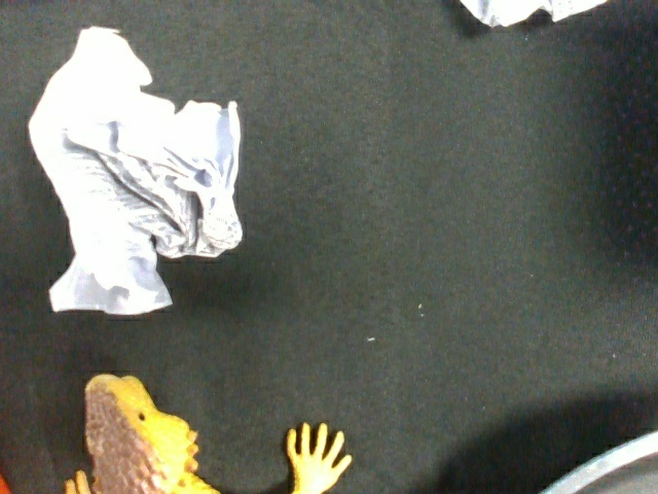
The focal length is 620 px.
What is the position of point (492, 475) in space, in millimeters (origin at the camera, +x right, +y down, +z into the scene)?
(59, 83, 229)

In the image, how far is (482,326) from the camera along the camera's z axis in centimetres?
22.9

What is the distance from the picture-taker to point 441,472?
23.0cm

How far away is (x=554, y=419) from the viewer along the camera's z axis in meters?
0.229

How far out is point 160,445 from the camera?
0.605 feet

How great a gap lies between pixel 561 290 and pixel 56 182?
0.570 ft

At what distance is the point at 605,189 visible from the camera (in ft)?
0.746

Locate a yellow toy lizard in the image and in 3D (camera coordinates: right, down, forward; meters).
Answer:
[135, 437], at (-0.057, 0.055, 0.183)

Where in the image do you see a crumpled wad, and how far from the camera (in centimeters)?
(135,197), 19.7 centimeters

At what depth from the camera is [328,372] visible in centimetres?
23.0

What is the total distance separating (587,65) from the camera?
0.744 feet

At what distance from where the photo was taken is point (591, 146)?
0.746ft

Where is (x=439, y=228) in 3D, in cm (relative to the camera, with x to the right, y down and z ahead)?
(4.0, -0.7, 22.8)

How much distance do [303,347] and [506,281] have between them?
7.8cm

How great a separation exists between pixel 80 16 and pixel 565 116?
0.179 m

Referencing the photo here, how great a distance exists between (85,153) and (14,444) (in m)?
0.113
